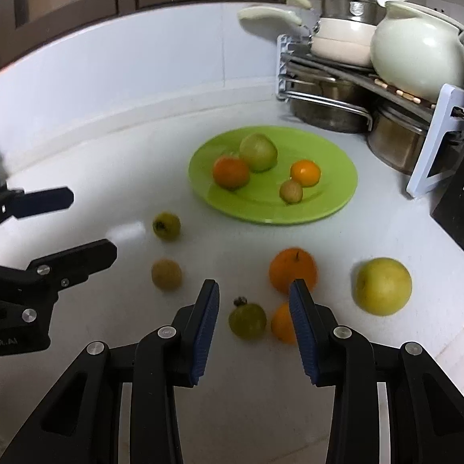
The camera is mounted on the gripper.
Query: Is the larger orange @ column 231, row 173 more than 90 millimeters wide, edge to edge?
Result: No.
